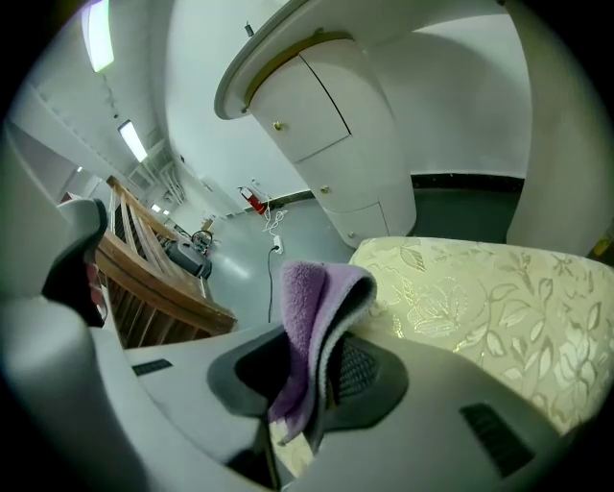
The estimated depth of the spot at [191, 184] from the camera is 322 centimeters.
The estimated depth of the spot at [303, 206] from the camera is 135 centimeters.
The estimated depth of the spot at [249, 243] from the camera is 158 centimeters.
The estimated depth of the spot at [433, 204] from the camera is 59 centimeters.
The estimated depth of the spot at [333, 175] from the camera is 39 centimeters.
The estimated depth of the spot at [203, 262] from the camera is 188 centimeters.
